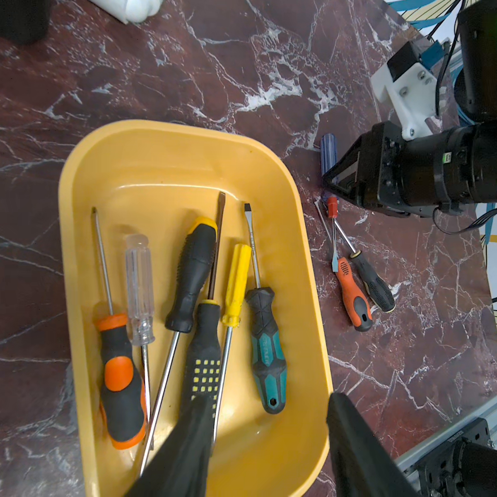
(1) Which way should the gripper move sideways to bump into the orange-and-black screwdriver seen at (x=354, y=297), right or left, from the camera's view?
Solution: right
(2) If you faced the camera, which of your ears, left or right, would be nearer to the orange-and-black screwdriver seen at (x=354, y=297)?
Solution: left
